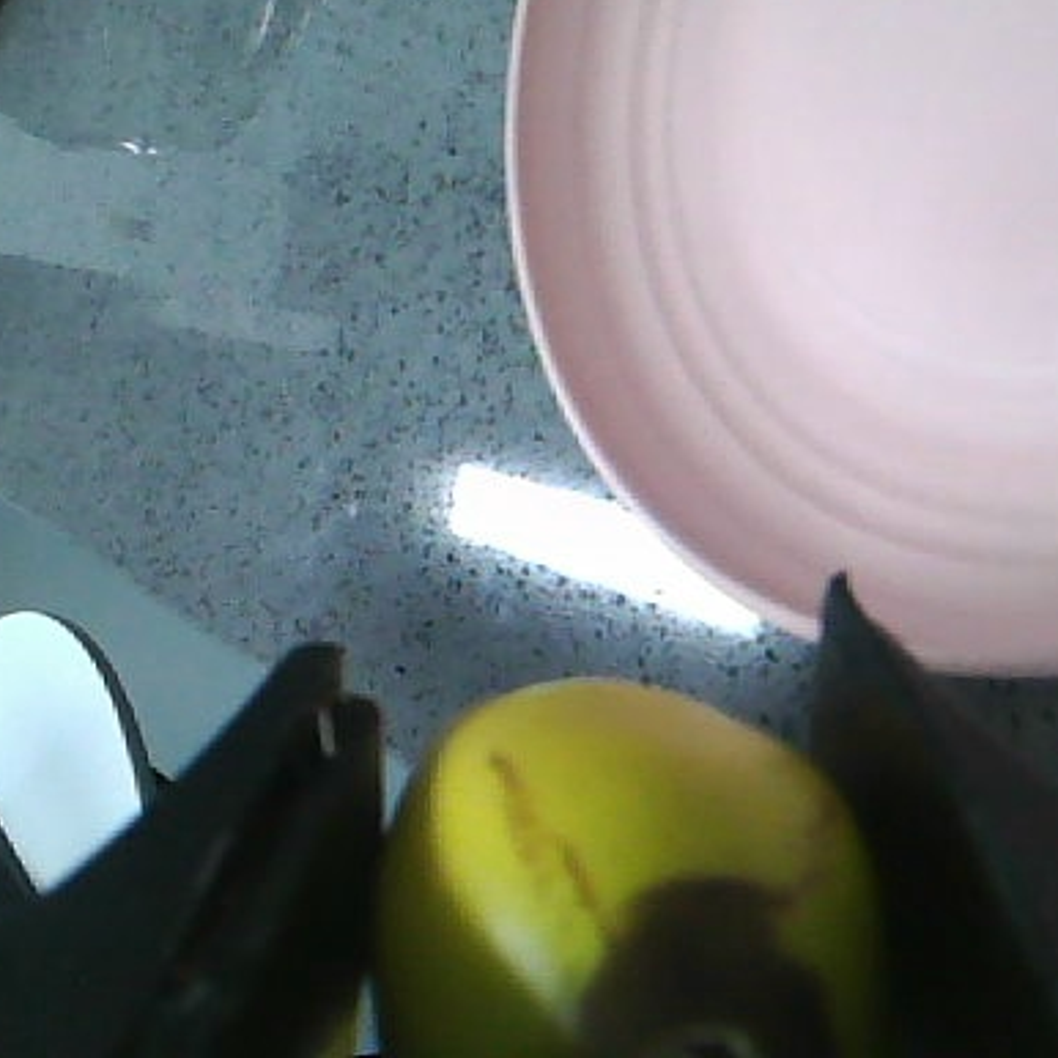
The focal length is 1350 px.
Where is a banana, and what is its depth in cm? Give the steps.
Position in the image: (623, 878)
Edge pixels: (382, 868), (870, 868)
Apparent span = 870 - 382 = 488 px
True span ≈ 2.8 cm
Depth = focal length · true span / apparent span = 1350 · 2.8 / 488 = 7.7 cm
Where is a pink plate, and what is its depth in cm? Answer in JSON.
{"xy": [985, 97], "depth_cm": 20.2}
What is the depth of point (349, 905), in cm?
7.5
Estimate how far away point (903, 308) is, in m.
0.208
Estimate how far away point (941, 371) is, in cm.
20.0
